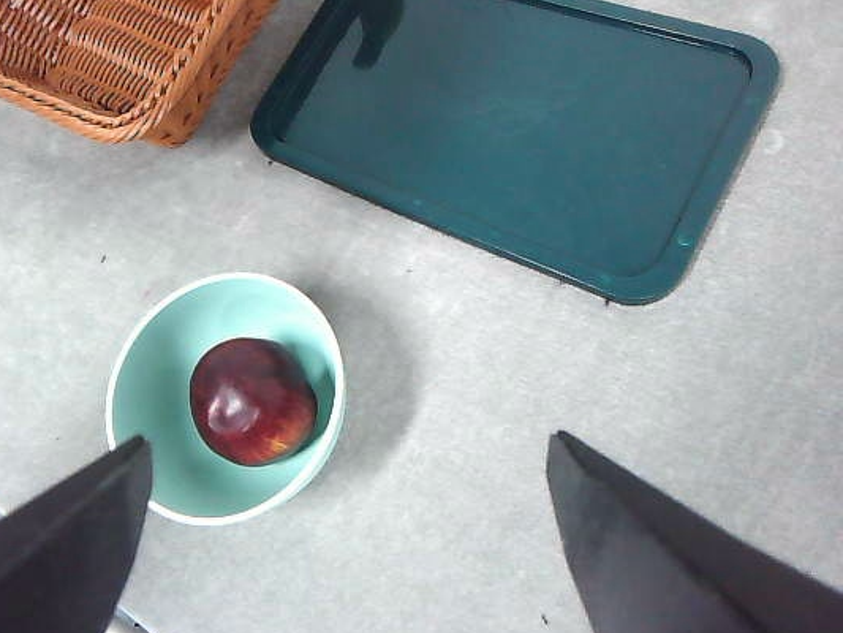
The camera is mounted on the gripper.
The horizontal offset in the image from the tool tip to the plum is 4.5 cm to the left.
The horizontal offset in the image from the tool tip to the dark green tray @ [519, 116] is 9.6 cm to the right.
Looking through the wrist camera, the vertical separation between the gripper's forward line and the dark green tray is 1.5 cm up.
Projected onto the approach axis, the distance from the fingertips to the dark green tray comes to 30.7 cm.
